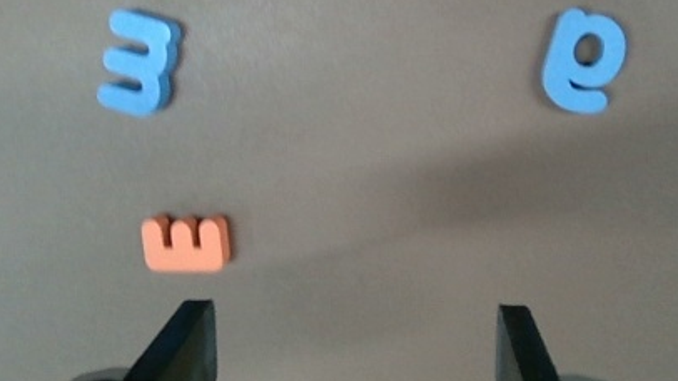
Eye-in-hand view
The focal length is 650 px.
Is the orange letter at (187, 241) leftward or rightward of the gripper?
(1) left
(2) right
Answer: (1) left
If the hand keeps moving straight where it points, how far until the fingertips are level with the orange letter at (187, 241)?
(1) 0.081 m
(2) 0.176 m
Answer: (1) 0.081 m
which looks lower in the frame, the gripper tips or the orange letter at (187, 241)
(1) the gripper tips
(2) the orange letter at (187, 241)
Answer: (1) the gripper tips
